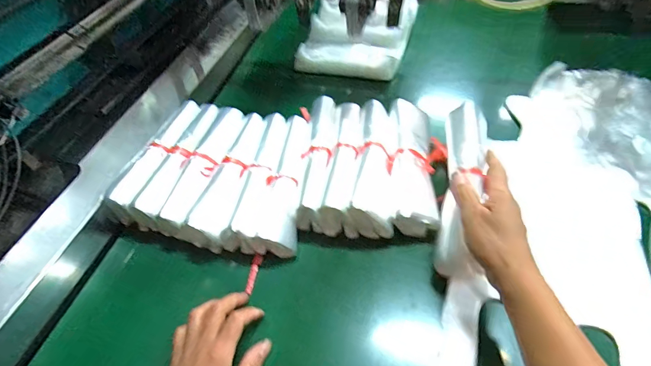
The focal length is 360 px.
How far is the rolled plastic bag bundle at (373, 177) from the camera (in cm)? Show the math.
Opposite edges: (380, 102), (370, 238)
True size ≈ 18.7 cm
Size in the image = √((380 − 370)² + (238 − 102)²) = 136 px
Depth = focal length × true size ÷ size in the image = 360 × 18.7 ÷ 136 = 49.5 cm
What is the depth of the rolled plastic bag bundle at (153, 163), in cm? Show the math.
Opposite edges: (189, 101), (116, 217)
True size ≈ 20.2 cm
Size in the image = √((189 − 116)² + (217 − 101)²) = 137 px
Depth = focal length × true size ÷ size in the image = 360 × 20.2 ÷ 137 = 53.1 cm
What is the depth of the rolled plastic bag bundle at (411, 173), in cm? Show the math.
Opposite edges: (410, 102), (415, 237)
True size ≈ 18.5 cm
Size in the image = √((415 − 410)² + (237 − 102)²) = 135 px
Depth = focal length × true size ÷ size in the image = 360 × 18.5 ÷ 135 = 49.3 cm
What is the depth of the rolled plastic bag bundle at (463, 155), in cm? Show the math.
Opposite edges: (463, 101), (458, 276)
True size ≈ 20.3 cm
Size in the image = √((463 − 458)² + (276 − 101)²) = 175 px
Depth = focal length × true size ÷ size in the image = 360 × 20.3 ÷ 175 = 41.8 cm
